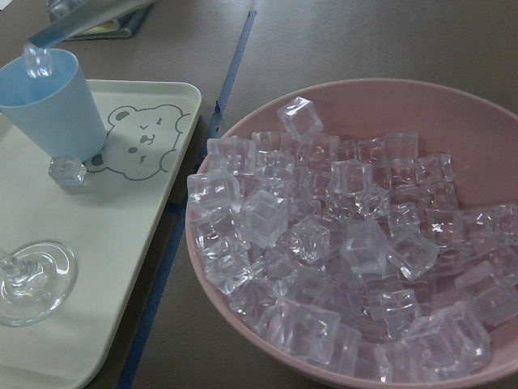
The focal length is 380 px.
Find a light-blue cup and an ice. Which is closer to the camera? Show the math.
Light-blue cup: at (53, 109), depth ≈ 30.9 cm
Ice: at (67, 170), depth ≈ 35.2 cm
Depths: 30.9 < 35.2
Closer: light-blue cup
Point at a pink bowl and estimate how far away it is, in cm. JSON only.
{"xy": [457, 123], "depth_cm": 25.7}
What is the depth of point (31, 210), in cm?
34.2
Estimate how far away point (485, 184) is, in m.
0.25
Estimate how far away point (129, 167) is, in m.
0.36
